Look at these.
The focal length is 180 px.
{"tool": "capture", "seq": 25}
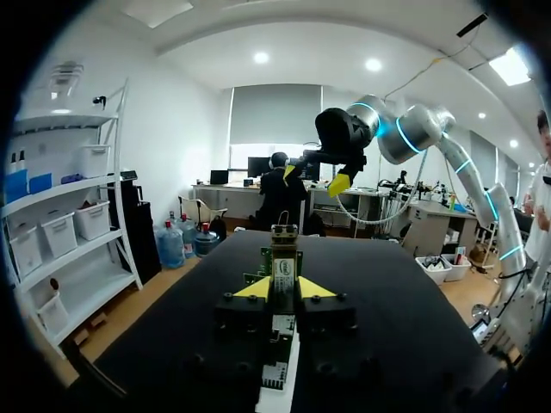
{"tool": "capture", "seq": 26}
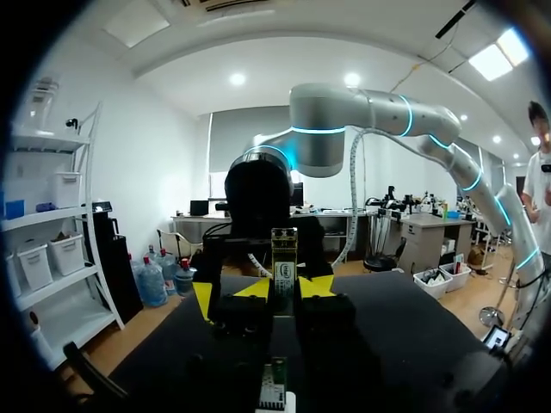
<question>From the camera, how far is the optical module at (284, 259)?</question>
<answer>about 0.10 meters</answer>
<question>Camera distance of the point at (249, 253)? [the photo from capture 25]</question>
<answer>about 0.55 meters</answer>
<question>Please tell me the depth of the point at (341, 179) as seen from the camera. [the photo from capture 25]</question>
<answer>about 0.27 meters</answer>
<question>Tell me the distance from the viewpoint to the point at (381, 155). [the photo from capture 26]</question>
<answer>about 2.66 meters</answer>
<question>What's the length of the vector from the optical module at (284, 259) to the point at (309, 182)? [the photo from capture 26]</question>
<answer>about 2.78 meters</answer>
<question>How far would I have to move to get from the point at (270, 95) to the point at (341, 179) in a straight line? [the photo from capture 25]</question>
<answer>about 3.19 meters</answer>
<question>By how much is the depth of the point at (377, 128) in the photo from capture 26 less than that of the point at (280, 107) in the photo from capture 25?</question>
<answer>2.48 meters</answer>
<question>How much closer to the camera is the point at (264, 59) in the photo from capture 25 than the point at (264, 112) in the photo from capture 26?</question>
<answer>0.95 meters</answer>
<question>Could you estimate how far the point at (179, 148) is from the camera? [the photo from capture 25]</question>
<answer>about 2.18 meters</answer>
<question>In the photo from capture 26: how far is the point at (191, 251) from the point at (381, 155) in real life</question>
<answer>about 3.16 meters</answer>
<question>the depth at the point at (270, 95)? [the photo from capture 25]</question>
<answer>about 2.74 meters</answer>
